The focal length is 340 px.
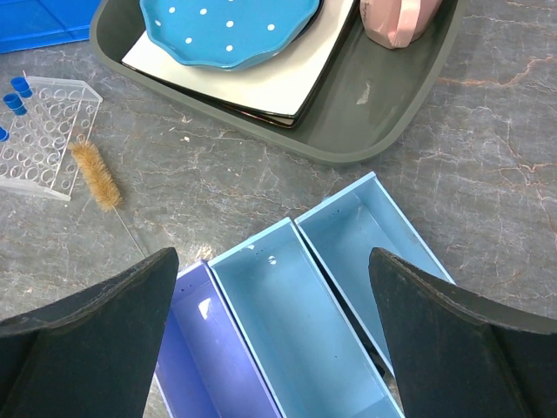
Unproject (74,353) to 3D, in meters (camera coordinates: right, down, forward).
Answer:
(-0.044, 0.031, 0.073)

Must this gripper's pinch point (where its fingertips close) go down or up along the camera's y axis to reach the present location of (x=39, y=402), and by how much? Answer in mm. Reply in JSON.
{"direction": "down", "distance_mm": 16}

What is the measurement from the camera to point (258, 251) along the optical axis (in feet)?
0.970

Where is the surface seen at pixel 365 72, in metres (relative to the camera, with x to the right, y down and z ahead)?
(0.096, -0.149, 0.369)

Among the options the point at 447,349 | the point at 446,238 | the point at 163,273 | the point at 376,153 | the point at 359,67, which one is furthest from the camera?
the point at 359,67

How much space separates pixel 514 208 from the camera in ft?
1.049

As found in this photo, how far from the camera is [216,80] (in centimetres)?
35.7

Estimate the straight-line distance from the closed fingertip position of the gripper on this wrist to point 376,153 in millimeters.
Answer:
173

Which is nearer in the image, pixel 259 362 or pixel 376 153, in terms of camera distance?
pixel 259 362

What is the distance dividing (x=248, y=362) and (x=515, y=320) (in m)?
0.277

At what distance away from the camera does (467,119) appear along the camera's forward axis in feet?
1.138

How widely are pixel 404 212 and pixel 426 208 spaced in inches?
0.86

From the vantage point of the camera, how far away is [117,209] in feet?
1.217

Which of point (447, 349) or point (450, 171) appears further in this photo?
point (450, 171)

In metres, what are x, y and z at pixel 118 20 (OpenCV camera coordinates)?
(-0.177, -0.212, 0.378)

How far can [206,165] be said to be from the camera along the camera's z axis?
371mm

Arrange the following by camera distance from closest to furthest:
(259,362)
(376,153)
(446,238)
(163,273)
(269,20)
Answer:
(163,273) < (259,362) < (376,153) < (446,238) < (269,20)

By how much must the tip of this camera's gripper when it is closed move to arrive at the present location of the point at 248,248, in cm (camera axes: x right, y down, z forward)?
(-2.1, 1.1, 12.6)

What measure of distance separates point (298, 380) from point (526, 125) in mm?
332

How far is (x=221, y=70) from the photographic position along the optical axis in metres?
0.358

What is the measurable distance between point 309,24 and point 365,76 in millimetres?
81

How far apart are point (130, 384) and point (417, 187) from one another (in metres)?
0.307

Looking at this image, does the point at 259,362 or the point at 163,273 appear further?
the point at 259,362

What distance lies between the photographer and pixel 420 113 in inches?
13.96

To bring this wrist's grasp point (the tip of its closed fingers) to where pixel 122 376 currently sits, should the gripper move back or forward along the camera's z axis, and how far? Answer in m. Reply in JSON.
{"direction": "back", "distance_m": 0.053}

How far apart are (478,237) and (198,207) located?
27.6 centimetres

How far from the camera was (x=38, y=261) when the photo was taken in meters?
0.367
